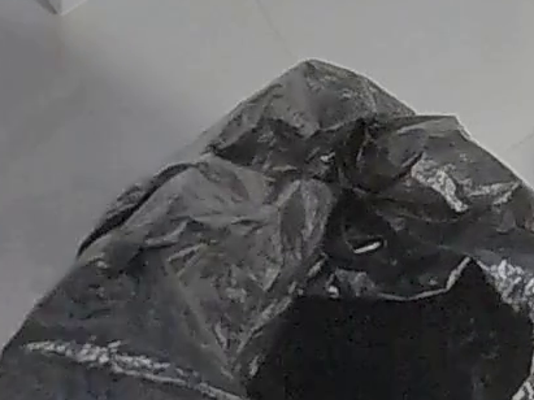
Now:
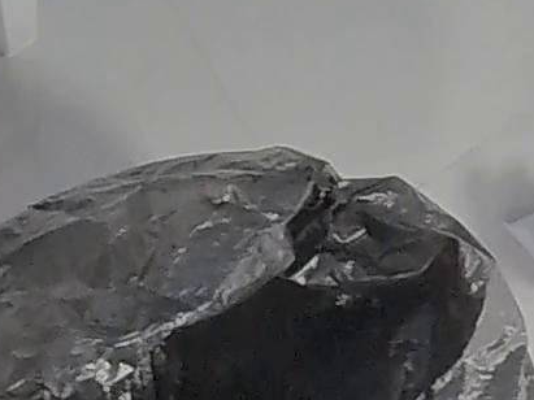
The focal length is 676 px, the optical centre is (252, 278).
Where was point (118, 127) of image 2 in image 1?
[177, 92]
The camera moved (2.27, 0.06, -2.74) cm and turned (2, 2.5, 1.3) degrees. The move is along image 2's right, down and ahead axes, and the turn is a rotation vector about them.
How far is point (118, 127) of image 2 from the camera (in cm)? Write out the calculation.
Match in image 1: (177, 92)
Lens distortion: small
Corrected for the turn = (177, 92) rotated by (-2, -2.5, -1.3) degrees = (144, 118)
Disparity in x = 144 − 118 = 26 px
Pixels from centre = 144 − 252 = -108 px
Depth = (focal length × move right − pixels from centre × move ahead) ÷ disparity = (676 × 2.27 − (-108) × (-2.74)) ÷ 26 = (1534.52 − 295.92) ÷ 26 = 1238.6 ÷ 26 = 47.6 cm
